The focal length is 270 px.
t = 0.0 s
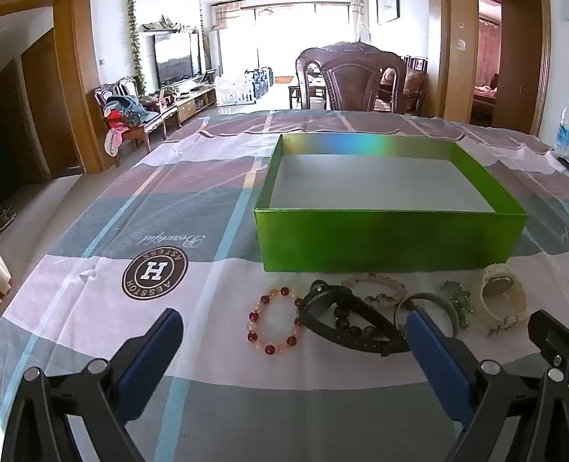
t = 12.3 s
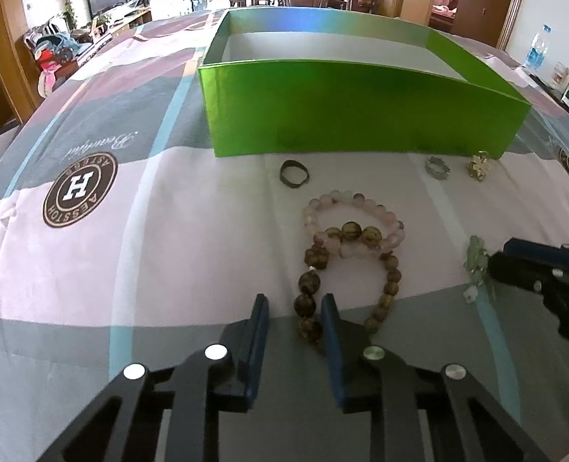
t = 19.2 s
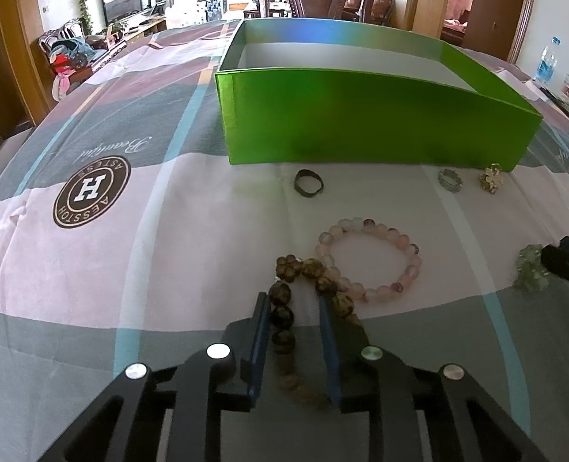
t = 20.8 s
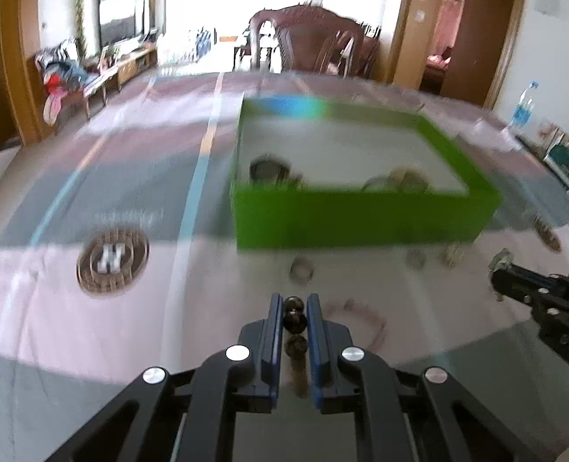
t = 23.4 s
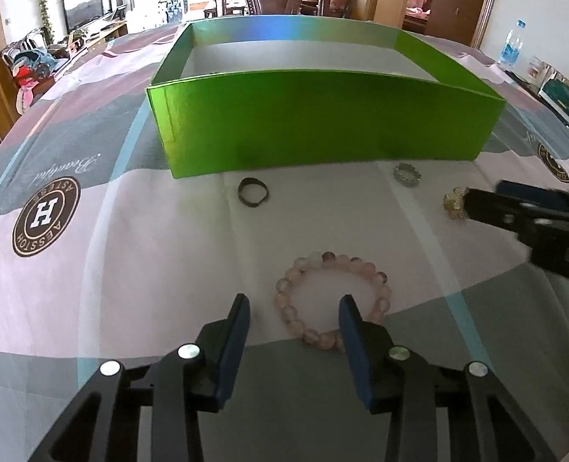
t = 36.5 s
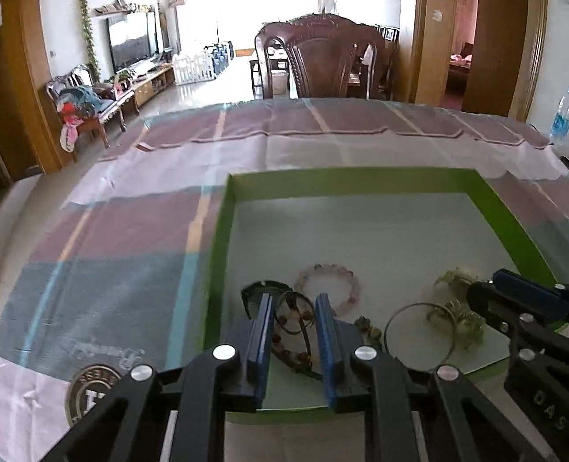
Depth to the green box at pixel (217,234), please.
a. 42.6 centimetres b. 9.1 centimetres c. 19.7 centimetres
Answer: c
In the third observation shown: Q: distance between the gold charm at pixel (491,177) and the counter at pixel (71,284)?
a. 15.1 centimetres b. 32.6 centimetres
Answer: b
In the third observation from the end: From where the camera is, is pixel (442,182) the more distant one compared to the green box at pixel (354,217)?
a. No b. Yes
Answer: b
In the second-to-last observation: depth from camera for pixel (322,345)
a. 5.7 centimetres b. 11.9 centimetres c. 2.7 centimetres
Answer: b
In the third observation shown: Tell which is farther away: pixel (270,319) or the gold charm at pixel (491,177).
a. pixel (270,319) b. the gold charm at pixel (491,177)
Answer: b
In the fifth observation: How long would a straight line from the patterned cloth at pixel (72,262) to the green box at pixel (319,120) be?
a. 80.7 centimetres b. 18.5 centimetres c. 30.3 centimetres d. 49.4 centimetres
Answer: b
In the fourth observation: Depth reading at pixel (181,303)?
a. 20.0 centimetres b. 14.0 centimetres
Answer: a
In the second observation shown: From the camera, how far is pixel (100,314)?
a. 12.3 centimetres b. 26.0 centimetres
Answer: a
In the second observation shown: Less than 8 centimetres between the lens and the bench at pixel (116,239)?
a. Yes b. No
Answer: b
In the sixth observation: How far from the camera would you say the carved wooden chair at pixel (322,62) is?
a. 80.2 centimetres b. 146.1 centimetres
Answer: a
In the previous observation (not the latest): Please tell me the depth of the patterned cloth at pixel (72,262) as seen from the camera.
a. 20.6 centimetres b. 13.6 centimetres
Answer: b
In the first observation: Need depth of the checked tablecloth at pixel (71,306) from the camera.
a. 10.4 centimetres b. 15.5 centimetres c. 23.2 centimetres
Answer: c
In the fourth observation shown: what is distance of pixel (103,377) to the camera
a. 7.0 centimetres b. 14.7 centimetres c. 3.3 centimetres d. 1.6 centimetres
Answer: b
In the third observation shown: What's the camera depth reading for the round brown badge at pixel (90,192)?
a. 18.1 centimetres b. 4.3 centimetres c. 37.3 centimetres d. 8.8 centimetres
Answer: a
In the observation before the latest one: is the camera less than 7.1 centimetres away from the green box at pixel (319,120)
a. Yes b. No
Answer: b
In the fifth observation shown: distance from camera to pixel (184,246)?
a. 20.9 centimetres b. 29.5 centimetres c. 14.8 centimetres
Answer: c
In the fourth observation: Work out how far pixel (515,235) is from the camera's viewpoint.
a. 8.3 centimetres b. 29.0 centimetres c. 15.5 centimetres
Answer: b
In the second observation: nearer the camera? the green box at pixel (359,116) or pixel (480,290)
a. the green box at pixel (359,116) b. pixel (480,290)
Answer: b
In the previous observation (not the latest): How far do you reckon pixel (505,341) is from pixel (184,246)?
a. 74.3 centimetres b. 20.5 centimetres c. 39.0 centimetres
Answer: b
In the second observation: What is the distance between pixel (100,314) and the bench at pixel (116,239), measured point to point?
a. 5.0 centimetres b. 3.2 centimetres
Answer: a
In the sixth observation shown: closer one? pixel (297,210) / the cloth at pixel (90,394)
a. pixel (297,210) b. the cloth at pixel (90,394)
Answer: b
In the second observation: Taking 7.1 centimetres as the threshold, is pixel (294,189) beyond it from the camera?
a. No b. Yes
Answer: b
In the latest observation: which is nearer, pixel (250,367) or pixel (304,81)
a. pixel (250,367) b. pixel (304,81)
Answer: a
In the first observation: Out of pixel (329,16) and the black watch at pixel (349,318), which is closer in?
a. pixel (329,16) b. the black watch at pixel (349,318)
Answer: b
